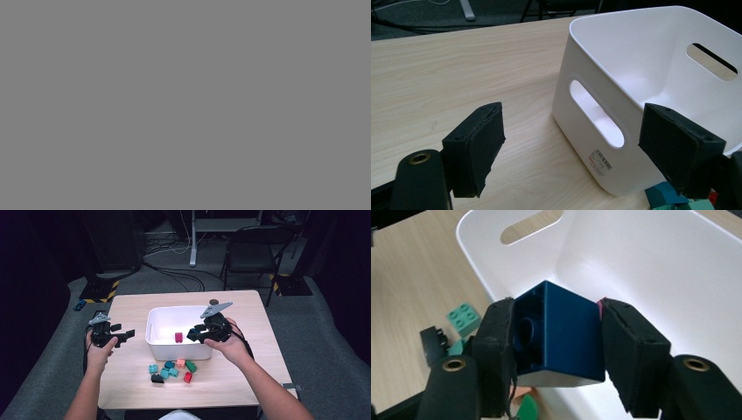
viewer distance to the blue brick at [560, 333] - 3.4in
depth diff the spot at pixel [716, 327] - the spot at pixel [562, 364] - 7.4in
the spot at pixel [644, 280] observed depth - 12.8in
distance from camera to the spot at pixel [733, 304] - 9.7in
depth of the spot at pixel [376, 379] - 12.0in
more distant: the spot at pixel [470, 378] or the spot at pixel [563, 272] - the spot at pixel [563, 272]
